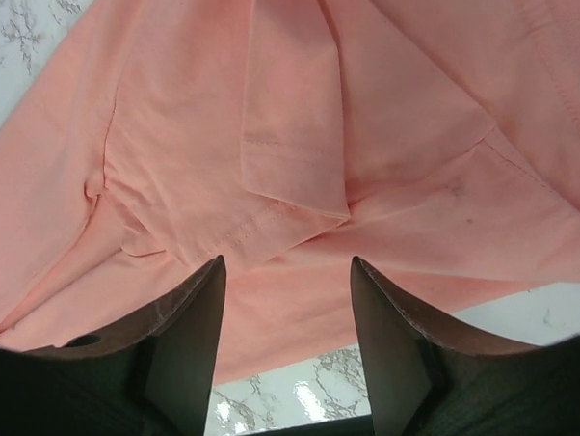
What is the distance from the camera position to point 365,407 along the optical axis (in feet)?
0.81

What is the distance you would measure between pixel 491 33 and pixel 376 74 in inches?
1.93

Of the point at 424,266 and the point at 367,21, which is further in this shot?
the point at 424,266

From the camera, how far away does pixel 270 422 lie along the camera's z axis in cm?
28.0

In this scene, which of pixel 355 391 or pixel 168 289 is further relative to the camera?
pixel 168 289

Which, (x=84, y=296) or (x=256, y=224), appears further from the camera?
(x=84, y=296)

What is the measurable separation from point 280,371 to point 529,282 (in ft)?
0.54

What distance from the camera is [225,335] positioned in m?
0.26

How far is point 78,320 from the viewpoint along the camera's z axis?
0.31 meters

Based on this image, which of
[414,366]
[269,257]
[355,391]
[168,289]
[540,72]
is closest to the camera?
[414,366]

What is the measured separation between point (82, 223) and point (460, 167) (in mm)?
248

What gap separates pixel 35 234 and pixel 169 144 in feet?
0.50

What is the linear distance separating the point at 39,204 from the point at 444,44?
28.3 centimetres

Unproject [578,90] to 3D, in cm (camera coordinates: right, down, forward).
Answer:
(11.8, -5.2, 15.1)

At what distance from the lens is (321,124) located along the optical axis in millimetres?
182

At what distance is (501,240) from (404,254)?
46mm

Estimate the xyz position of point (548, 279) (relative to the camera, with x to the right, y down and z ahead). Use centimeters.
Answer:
(12.1, 2.9, 17.4)

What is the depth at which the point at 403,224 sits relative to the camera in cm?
19.3

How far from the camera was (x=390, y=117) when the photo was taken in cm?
17.8

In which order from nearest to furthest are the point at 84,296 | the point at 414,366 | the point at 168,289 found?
the point at 414,366 → the point at 168,289 → the point at 84,296

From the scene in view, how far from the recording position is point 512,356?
0.134 ft

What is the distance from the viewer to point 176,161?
0.22m

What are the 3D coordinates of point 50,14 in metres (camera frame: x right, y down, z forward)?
(-0.140, -0.118, 0.217)
